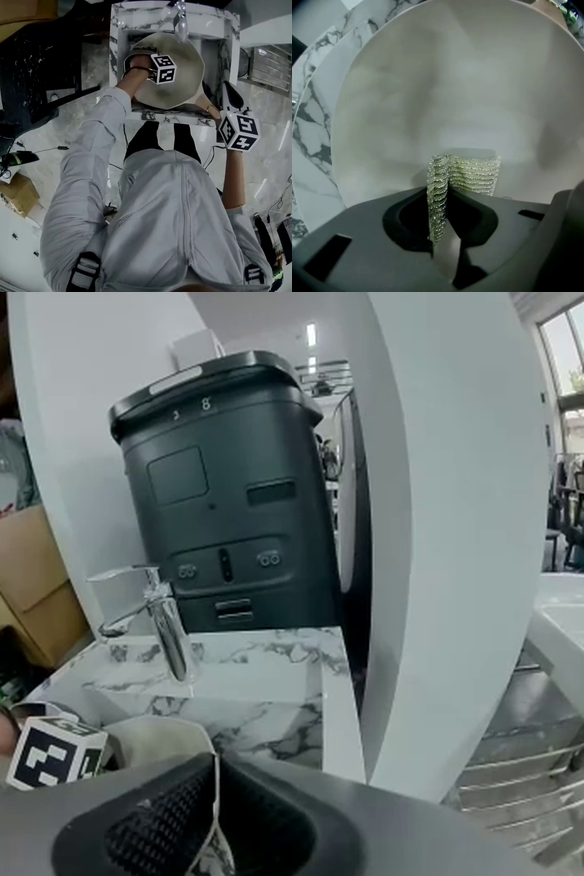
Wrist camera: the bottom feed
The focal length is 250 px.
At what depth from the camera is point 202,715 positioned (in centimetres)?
30.1

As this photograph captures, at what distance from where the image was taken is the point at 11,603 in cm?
42.3

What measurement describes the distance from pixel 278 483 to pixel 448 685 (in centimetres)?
54.1

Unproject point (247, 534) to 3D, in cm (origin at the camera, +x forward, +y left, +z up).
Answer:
(64.9, 10.9, 12.8)

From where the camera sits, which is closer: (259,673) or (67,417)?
(259,673)

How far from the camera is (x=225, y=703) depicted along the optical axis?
0.291m

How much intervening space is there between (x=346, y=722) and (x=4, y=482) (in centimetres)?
194.7

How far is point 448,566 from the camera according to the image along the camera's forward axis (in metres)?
0.330

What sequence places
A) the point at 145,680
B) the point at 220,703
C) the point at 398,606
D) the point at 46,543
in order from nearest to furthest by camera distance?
the point at 220,703
the point at 145,680
the point at 398,606
the point at 46,543

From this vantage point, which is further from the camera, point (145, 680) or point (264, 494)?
point (264, 494)

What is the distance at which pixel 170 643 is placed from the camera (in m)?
0.305

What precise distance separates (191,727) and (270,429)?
64.6cm

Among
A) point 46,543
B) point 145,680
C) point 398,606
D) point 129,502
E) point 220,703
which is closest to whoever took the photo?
point 220,703

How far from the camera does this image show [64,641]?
23.39 inches

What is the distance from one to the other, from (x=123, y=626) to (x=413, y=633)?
368 millimetres

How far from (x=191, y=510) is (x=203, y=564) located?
0.486ft

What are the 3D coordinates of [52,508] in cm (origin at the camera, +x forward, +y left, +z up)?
(54.5, 68.8, 26.9)

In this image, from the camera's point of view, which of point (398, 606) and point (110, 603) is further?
point (110, 603)

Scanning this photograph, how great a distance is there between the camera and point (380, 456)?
0.420 metres

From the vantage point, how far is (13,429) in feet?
2.952

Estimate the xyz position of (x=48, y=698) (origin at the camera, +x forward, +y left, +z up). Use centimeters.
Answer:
(24.0, 35.9, -16.7)

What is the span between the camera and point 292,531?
658mm

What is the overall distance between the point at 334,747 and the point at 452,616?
27.0cm
